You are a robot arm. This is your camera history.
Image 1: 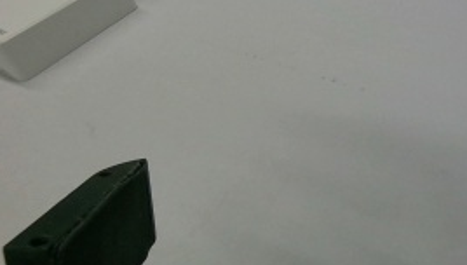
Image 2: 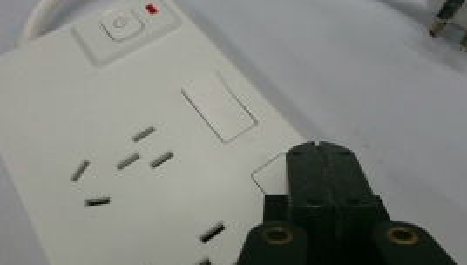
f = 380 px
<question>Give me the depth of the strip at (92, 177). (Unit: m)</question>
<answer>0.129 m</answer>
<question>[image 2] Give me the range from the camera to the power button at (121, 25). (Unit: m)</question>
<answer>0.163 m</answer>
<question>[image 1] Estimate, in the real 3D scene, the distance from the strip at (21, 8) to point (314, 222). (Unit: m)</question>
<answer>0.200 m</answer>
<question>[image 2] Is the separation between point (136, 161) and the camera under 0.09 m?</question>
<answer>no</answer>
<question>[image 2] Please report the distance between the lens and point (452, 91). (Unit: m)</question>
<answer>0.156 m</answer>
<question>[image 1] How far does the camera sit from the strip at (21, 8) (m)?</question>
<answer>0.229 m</answer>
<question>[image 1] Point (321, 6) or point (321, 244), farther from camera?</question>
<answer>point (321, 6)</answer>
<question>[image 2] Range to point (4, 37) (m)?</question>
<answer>0.211 m</answer>
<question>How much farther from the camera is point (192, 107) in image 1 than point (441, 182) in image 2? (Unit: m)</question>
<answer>0.053 m</answer>
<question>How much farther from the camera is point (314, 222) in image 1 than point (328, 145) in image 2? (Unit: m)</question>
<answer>0.030 m</answer>
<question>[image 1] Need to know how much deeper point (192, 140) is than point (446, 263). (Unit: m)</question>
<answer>0.058 m</answer>
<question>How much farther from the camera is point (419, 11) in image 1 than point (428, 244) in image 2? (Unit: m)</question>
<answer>0.152 m</answer>
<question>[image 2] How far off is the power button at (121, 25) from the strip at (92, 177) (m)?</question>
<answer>0.067 m</answer>
